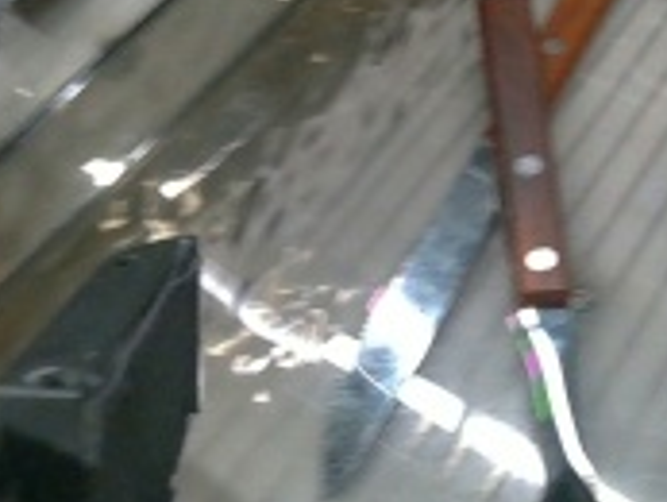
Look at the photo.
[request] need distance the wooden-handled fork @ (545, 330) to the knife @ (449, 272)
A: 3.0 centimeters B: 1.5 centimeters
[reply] A
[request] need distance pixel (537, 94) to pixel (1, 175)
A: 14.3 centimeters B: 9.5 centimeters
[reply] A
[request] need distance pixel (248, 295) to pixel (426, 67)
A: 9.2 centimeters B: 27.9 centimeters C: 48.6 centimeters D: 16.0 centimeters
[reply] A
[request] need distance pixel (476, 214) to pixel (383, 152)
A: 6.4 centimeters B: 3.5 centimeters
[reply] B
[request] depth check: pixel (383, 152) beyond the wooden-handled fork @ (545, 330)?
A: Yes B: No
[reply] A
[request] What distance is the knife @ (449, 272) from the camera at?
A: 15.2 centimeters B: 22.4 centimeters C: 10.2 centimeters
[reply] B
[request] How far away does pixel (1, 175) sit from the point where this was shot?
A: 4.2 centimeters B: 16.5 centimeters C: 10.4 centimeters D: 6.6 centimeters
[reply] B
